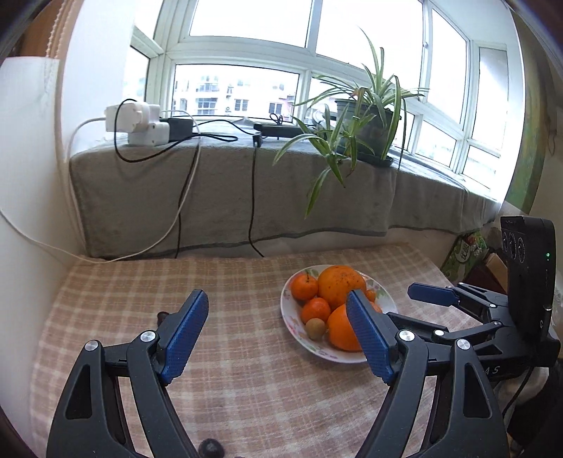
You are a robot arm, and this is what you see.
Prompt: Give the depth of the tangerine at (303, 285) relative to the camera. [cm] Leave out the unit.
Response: 28.6

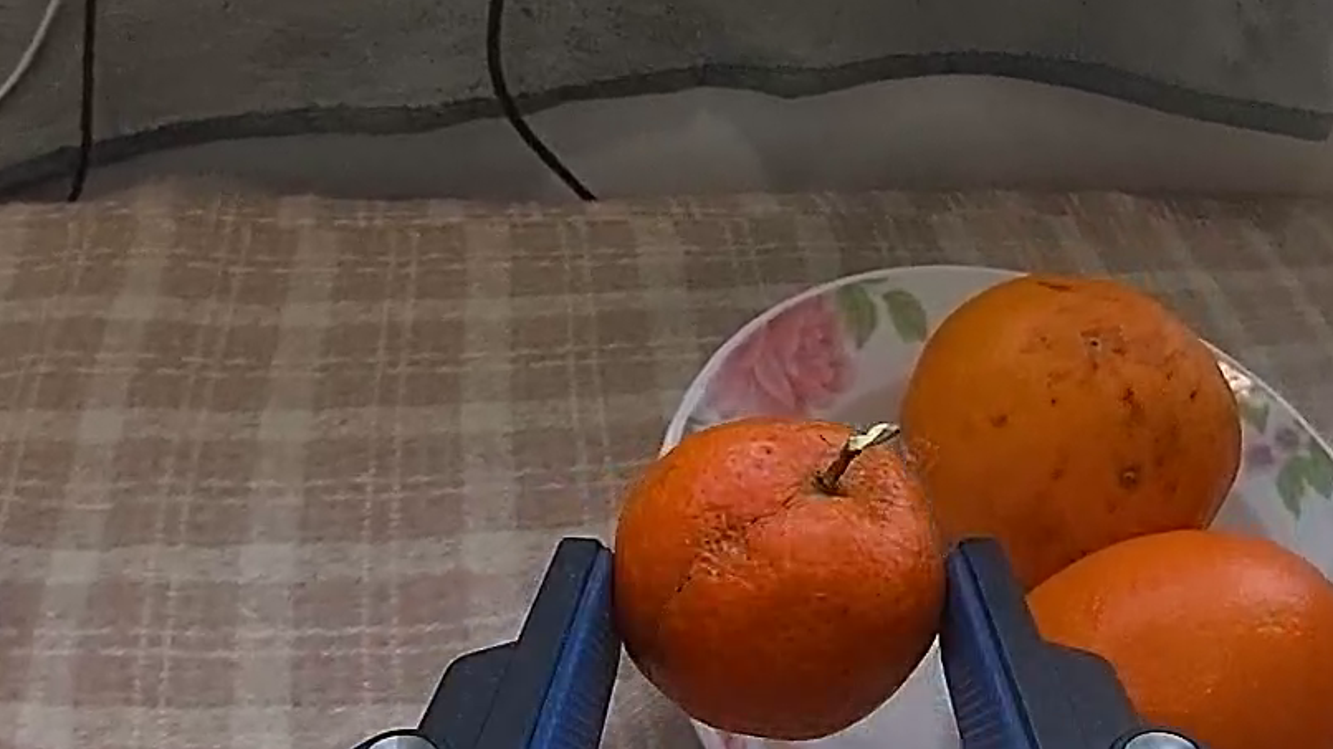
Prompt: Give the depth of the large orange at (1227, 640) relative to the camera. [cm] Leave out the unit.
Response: 14.7

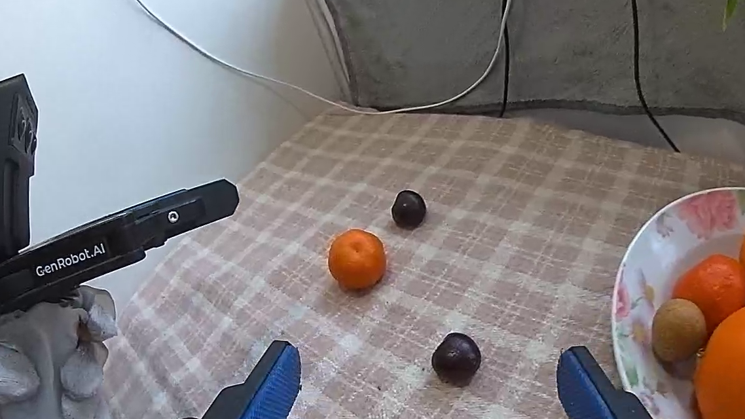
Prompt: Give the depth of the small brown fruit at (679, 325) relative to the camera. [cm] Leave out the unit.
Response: 13.6

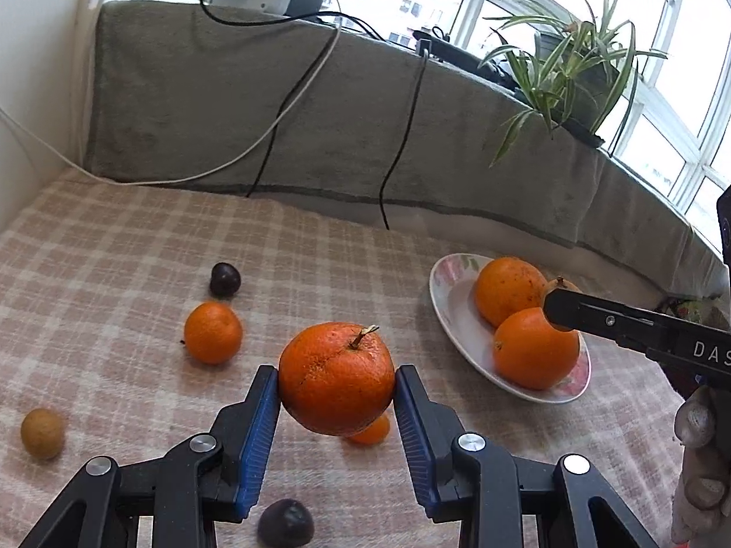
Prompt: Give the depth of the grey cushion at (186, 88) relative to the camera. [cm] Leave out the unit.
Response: 30.2

